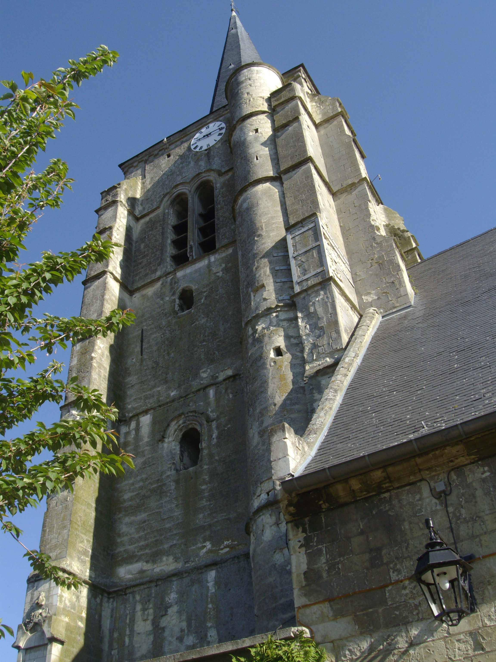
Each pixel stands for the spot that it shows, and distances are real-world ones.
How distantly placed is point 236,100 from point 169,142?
10.9 feet

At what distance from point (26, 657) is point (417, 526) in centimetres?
597

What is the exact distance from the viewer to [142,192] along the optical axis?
16.1 m

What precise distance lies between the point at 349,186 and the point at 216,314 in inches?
145

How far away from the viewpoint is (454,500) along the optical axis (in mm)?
4488

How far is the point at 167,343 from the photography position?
11.9 metres

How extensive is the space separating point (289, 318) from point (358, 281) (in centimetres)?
201

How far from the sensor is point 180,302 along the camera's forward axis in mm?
12680

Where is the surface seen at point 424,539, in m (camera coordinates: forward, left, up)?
(4.43, -1.22, -1.44)

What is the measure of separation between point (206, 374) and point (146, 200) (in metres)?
6.66

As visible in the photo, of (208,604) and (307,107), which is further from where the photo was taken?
(307,107)

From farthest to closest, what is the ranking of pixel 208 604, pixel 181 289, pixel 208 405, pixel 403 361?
1. pixel 181 289
2. pixel 208 405
3. pixel 208 604
4. pixel 403 361

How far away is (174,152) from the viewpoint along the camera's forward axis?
16578 mm

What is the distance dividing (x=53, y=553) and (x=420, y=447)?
626cm

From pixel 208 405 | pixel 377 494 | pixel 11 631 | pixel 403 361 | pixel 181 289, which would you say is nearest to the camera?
pixel 11 631

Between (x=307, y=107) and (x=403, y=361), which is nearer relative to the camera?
(x=403, y=361)

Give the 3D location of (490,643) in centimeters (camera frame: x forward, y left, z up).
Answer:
(389, -148, -190)

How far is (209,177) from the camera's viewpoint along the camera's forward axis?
1495 centimetres

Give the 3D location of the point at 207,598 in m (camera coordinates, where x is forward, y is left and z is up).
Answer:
(8.23, 0.52, -3.45)

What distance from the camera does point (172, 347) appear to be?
38.7ft

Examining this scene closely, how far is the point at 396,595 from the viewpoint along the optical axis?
4332 mm

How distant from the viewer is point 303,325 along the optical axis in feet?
30.0

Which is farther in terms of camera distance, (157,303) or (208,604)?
(157,303)
